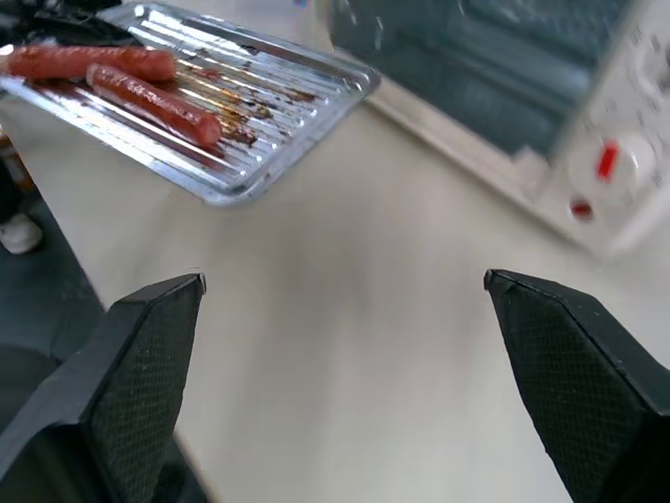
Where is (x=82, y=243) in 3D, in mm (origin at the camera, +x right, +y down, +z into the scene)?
(-186, -6, 308)

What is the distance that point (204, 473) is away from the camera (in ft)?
0.698

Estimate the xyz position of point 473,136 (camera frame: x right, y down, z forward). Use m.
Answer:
(0.110, -0.088, 0.315)

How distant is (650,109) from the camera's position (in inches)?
8.37

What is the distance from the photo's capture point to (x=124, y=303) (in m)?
0.079

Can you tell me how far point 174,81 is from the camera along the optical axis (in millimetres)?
269

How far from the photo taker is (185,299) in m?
0.093

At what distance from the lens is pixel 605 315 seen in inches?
2.79

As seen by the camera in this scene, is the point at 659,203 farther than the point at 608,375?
Yes

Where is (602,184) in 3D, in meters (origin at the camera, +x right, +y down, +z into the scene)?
(0.167, -0.040, 0.251)

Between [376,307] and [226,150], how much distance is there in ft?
0.440

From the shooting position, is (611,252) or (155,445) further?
(611,252)

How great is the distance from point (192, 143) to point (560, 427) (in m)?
0.209

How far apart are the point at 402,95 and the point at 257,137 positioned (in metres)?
0.169

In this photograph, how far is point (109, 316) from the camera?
7.4cm

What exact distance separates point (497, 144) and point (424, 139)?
95 mm

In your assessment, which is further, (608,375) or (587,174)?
(587,174)

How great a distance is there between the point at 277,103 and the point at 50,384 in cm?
22.6

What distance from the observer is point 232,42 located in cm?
30.0

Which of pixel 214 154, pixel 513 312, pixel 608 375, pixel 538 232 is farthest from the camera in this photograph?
pixel 538 232

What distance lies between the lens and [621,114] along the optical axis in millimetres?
226

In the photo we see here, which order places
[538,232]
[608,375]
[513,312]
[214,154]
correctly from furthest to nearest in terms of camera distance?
1. [538,232]
2. [214,154]
3. [513,312]
4. [608,375]
